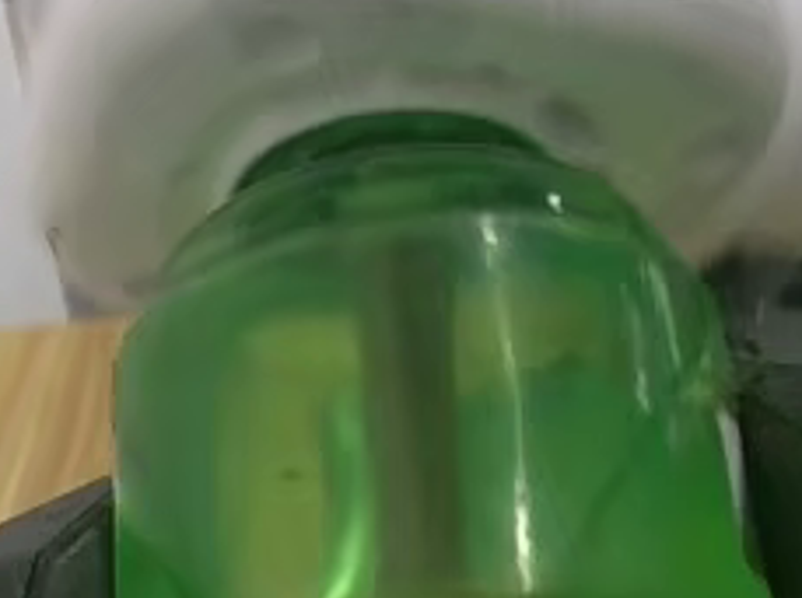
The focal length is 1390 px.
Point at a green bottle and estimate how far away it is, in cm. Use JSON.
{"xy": [432, 501], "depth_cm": 7.5}
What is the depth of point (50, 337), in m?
0.52
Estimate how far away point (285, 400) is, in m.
0.08
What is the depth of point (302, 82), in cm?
8.7
